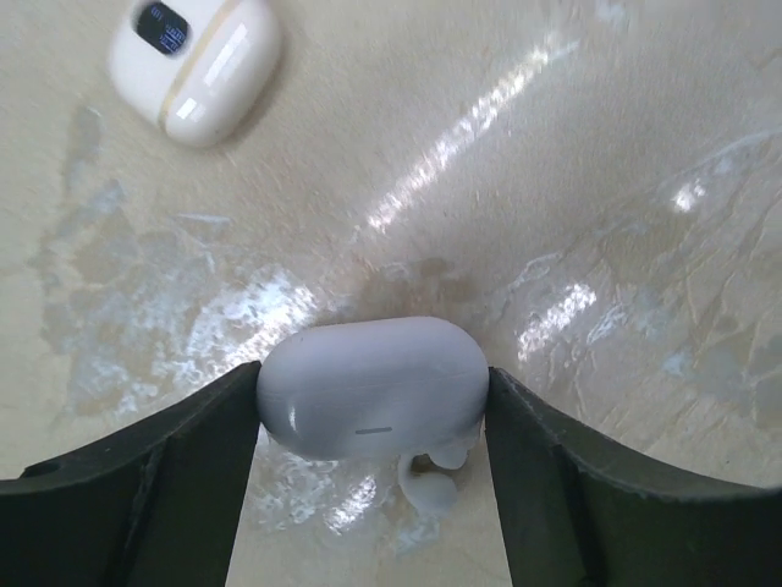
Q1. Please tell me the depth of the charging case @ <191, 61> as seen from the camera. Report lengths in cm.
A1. Its depth is about 14.2 cm.

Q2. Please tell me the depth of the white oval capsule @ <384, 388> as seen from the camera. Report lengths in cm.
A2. Its depth is about 12.7 cm.

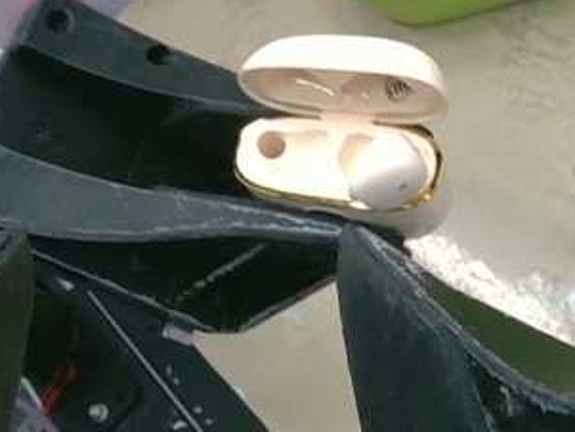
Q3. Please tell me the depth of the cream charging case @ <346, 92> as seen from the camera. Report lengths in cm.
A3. Its depth is about 18.7 cm.

